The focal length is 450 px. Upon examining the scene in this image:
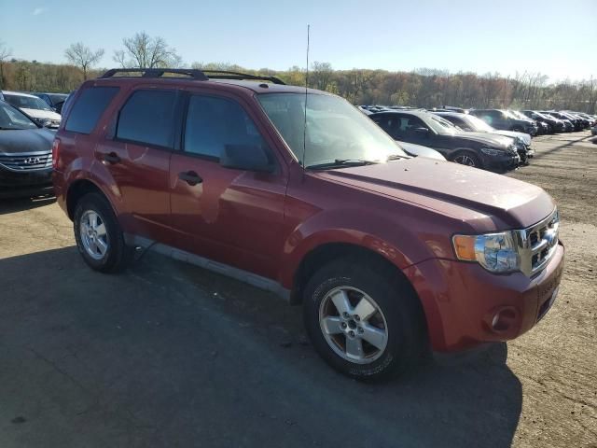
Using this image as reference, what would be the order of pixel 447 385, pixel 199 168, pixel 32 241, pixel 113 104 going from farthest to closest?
pixel 32 241 → pixel 113 104 → pixel 199 168 → pixel 447 385

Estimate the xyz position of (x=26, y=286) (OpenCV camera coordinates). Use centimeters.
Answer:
(-257, 59, 427)

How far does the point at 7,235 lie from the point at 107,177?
2.40 m

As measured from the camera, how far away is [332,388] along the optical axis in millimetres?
2914

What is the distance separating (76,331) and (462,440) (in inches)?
111

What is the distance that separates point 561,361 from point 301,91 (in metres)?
2.95

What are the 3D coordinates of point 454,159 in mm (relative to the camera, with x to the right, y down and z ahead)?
(3901, -1619, 11305)

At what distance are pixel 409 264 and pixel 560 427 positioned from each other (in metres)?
1.28

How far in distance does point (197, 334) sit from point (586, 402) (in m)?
2.68

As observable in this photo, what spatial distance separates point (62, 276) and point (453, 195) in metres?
3.79

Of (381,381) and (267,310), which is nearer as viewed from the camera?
(381,381)

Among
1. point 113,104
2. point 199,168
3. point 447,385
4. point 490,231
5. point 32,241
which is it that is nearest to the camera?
point 490,231

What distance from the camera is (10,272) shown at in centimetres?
459

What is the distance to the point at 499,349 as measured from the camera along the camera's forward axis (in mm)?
3410

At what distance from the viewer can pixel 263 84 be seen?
12.6 ft

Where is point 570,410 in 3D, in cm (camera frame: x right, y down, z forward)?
(165, 113, 276)

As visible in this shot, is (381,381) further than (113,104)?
No

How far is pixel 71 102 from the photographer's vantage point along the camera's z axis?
16.0 feet

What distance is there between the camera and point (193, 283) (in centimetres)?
446

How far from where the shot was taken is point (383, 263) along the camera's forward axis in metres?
2.84

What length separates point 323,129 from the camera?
3678 millimetres

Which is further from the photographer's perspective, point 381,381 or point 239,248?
point 239,248

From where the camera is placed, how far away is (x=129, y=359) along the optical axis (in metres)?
3.14
